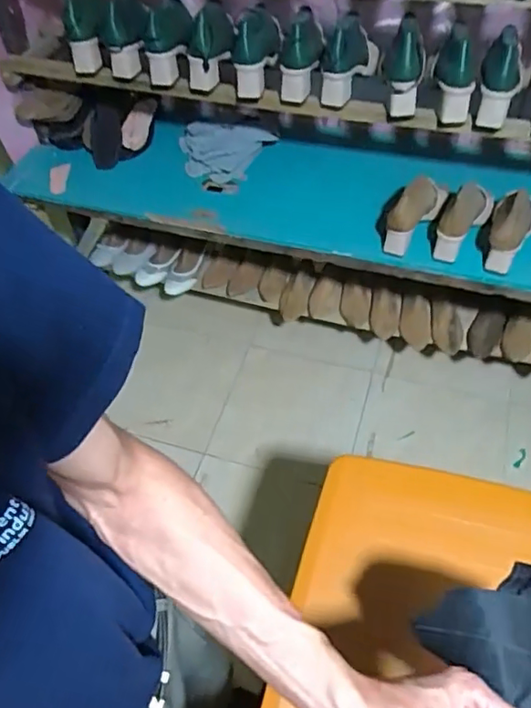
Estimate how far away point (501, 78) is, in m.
0.921
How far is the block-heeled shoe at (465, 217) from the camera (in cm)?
114.2
